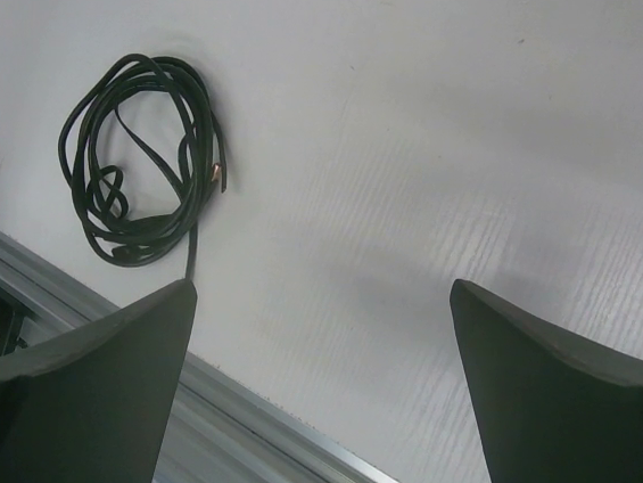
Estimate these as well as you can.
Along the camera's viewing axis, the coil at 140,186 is 35.2 centimetres out.
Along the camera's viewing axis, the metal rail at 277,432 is 29.3 centimetres out.
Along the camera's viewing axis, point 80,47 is 39.3 centimetres out.
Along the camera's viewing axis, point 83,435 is 8.4 centimetres out.
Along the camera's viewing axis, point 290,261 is 29.3 centimetres out.
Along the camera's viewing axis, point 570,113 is 22.9 centimetres out.
